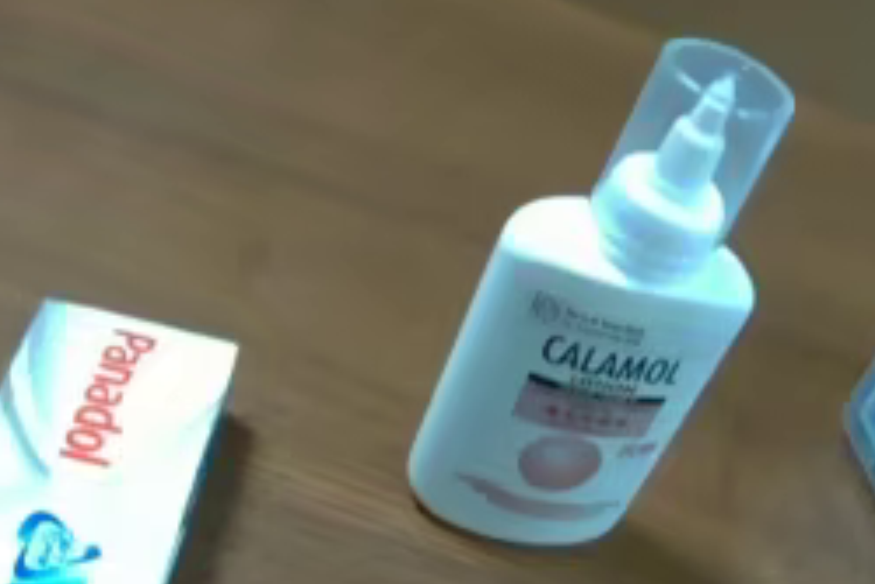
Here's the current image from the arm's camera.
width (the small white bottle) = 6 centimetres
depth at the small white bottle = 25 centimetres
